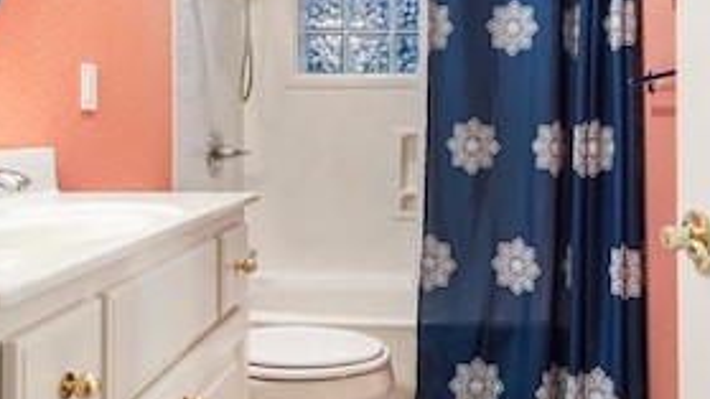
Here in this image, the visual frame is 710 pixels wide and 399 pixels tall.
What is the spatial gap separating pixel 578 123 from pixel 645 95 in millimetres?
214

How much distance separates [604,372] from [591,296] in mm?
224

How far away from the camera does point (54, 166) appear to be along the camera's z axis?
170 centimetres

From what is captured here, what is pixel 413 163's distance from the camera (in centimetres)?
326

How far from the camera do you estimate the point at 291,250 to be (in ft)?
10.9

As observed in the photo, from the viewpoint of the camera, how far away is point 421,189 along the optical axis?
250 cm

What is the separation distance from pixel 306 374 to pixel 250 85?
1.54 metres

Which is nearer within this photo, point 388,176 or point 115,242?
point 115,242

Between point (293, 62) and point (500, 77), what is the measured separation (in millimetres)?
1109

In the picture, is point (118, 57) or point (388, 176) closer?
point (118, 57)

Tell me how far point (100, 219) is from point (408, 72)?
2.04 meters

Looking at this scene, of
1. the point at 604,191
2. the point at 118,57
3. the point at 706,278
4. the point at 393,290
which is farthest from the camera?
the point at 393,290

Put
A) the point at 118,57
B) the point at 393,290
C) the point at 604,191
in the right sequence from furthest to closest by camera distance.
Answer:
the point at 393,290 > the point at 604,191 > the point at 118,57

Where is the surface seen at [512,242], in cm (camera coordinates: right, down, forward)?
(50, 13, 246)

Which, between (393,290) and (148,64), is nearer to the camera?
(148,64)

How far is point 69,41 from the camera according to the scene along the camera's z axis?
176 centimetres

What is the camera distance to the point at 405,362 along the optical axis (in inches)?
103

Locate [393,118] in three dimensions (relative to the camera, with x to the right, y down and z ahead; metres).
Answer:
(0.17, -0.34, 3.23)

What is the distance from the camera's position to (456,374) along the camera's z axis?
2519mm

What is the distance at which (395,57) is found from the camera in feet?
10.7

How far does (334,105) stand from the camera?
10.7 feet

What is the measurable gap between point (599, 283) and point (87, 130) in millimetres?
1516

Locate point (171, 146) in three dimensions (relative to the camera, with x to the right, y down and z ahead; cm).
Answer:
(-54, -17, 239)
